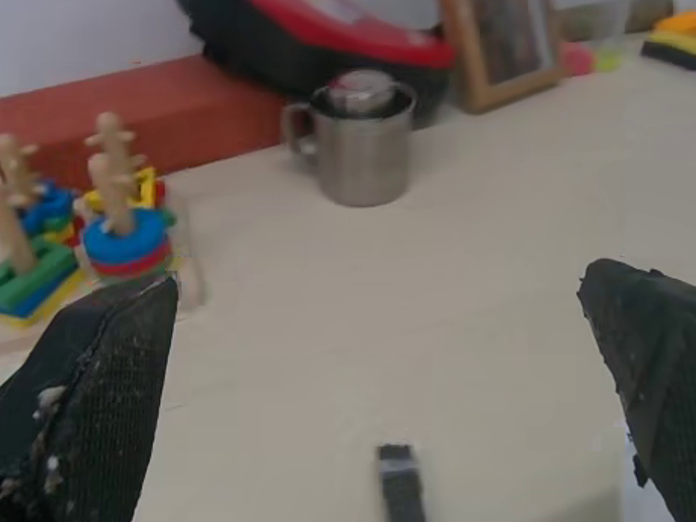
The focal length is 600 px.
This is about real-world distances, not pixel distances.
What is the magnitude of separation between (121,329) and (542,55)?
58.6cm

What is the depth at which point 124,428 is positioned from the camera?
0.077 m

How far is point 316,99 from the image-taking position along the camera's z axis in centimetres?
43.4

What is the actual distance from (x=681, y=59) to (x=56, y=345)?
70.3 centimetres

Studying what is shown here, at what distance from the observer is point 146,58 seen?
58.3cm

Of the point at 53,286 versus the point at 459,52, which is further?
the point at 459,52

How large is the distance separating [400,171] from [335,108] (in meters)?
0.066

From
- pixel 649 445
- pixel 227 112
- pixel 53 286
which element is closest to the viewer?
pixel 649 445

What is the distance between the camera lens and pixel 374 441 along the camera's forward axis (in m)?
0.275

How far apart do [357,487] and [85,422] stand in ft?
0.689

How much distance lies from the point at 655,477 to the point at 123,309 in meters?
0.076

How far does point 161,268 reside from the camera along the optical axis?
36.4 cm

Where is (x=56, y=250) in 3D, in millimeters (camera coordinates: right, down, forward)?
(-176, -6, 355)

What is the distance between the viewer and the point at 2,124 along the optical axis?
0.451 m

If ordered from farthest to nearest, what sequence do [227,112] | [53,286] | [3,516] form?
[227,112] → [53,286] → [3,516]

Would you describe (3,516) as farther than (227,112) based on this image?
No

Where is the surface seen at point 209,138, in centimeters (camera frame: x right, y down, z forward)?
(-11.4, -10.2, 48.9)

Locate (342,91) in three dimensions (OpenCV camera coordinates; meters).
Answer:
(-0.004, -0.121, 0.423)

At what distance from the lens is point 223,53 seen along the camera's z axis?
0.486m

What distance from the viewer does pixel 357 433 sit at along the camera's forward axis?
280 mm

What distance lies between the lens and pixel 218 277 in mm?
377

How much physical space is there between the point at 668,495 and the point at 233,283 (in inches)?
12.29

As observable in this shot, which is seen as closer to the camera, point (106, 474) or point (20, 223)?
point (106, 474)
